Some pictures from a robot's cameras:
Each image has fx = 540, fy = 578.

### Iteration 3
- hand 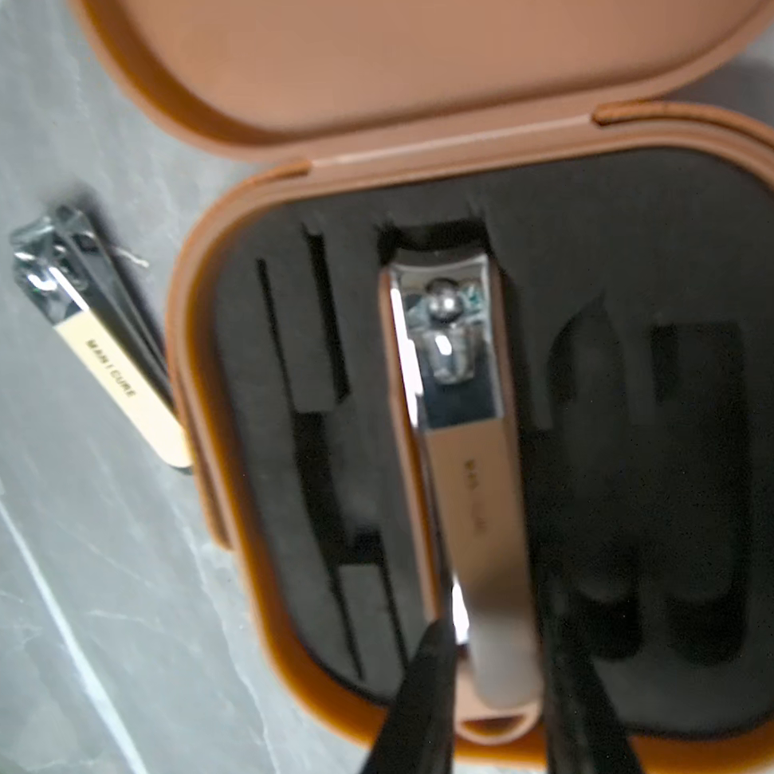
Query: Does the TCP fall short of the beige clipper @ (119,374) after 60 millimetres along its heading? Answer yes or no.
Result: No
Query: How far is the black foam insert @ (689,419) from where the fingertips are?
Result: 54 millimetres
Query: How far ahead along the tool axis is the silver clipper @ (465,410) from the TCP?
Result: 10 millimetres

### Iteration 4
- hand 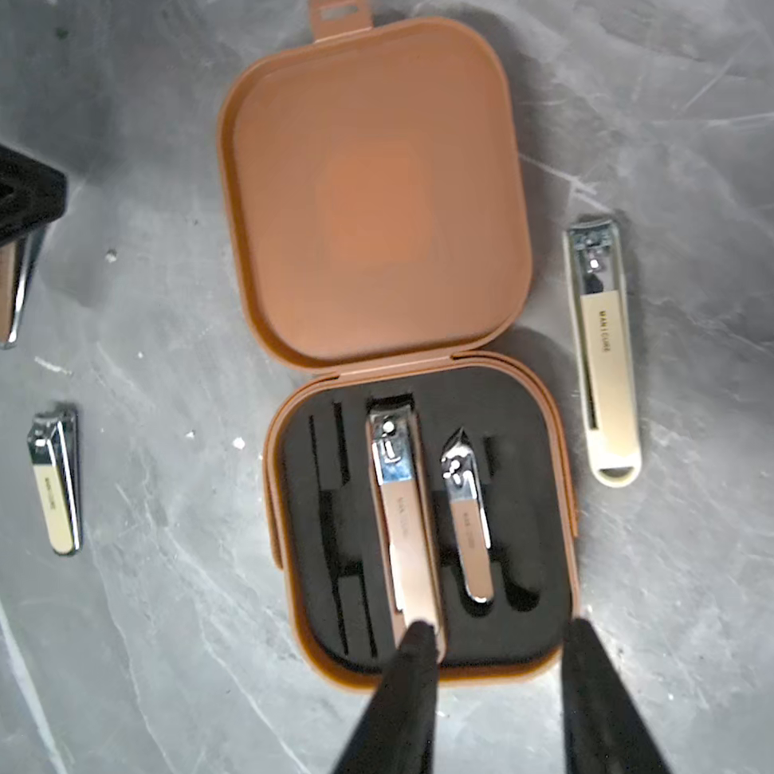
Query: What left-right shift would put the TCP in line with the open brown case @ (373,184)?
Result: Left: 34 millimetres

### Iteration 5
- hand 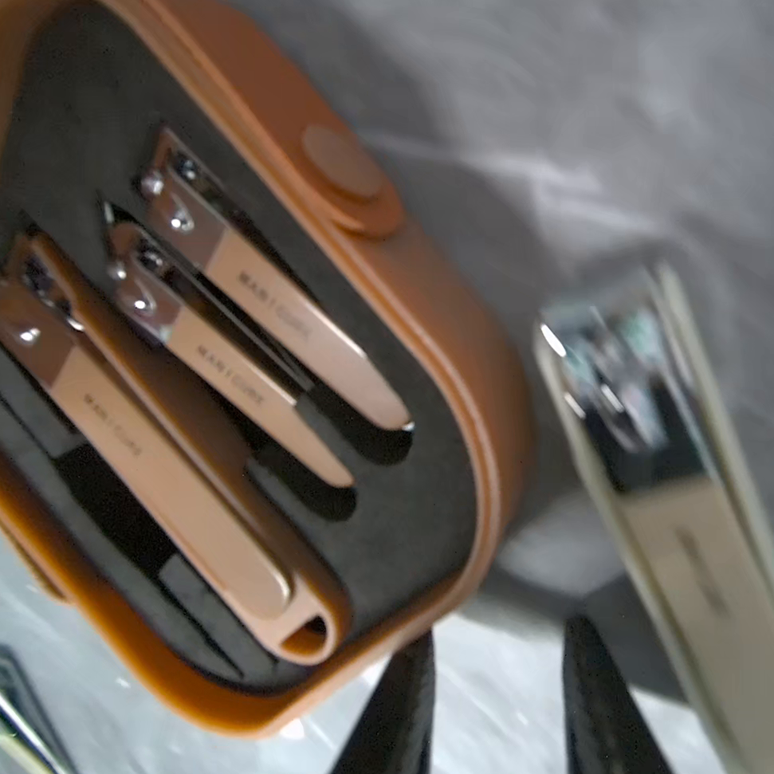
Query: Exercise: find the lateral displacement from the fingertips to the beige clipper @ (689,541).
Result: Right: 29 millimetres
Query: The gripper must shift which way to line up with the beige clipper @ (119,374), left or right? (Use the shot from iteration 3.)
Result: Left
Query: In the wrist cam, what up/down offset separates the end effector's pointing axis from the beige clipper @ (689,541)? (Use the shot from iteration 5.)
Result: Up: 34 millimetres
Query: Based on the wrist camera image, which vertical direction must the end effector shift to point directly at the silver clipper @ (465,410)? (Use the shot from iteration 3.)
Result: Up
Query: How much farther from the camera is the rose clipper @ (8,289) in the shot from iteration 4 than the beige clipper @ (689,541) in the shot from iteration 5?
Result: 154 millimetres
